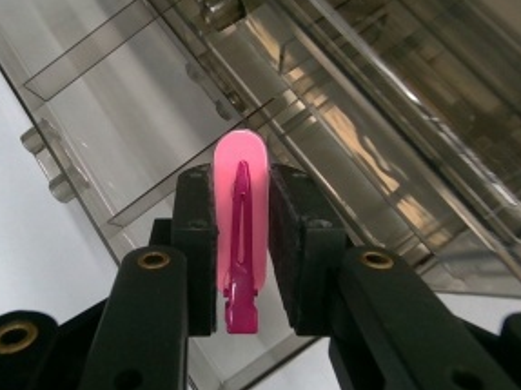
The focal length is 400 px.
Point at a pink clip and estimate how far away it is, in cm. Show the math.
Position in the image: (240, 165)
Edges: (240, 131), (240, 332)
Apparent size = 332 - 131 = 201 px
True size ~ 4.8 cm
Depth = focal length * true size / apparent size = 400 * 4.8 / 201 = 9.6 cm
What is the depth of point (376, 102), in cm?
9.1
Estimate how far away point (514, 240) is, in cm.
8.1
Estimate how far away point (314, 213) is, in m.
0.078
